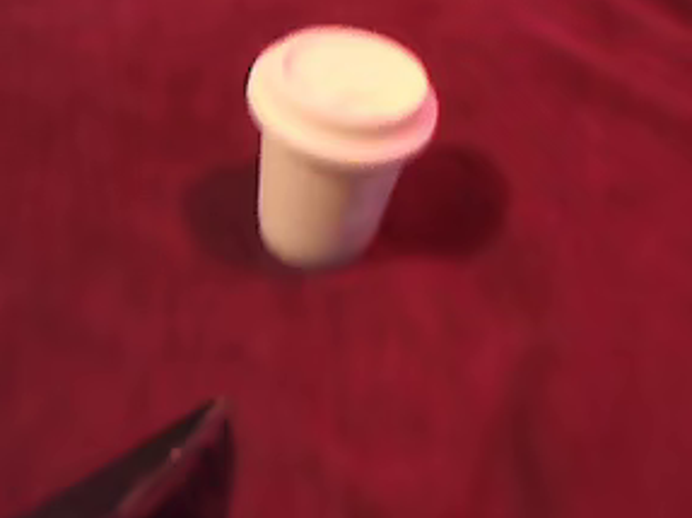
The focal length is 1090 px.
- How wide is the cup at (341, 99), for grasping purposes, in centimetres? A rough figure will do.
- 3 cm.
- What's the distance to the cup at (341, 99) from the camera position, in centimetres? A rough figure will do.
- 20 cm.
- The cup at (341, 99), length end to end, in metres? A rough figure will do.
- 0.05 m.
